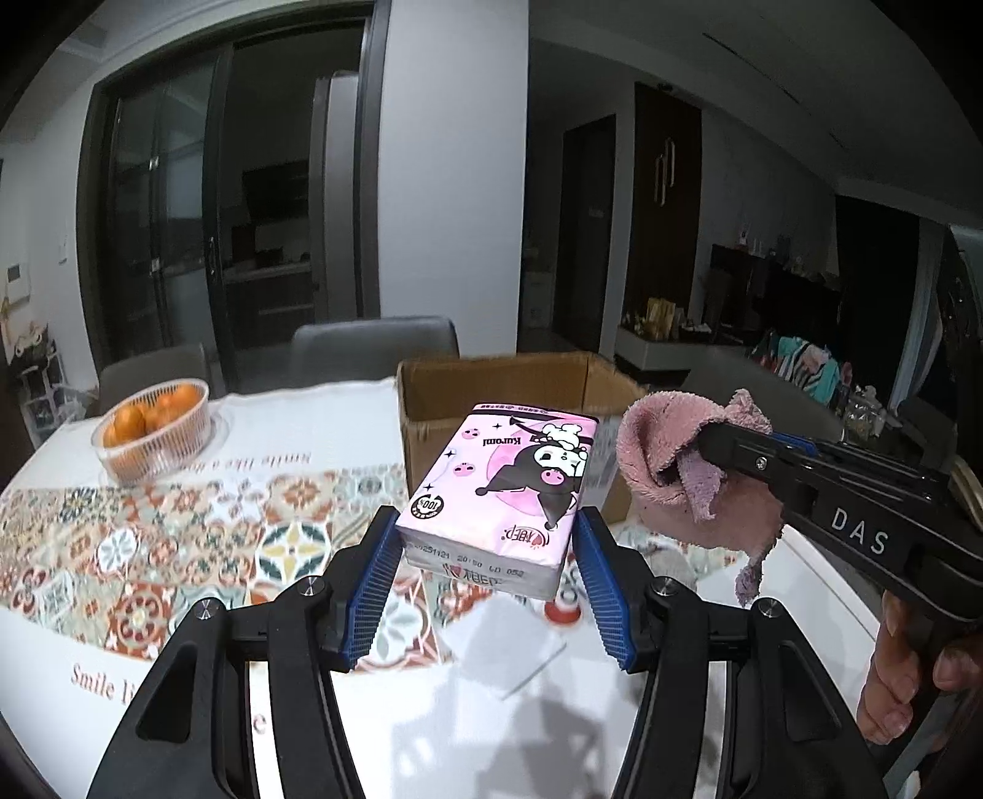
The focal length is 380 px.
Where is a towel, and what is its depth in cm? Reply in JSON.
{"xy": [691, 500], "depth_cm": 15.2}
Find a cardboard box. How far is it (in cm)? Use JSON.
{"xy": [438, 392], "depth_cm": 42.6}
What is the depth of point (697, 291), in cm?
259.2
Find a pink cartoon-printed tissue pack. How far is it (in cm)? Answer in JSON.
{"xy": [489, 517], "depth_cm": 11.2}
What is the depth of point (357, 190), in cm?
122.8
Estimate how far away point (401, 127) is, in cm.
110.4
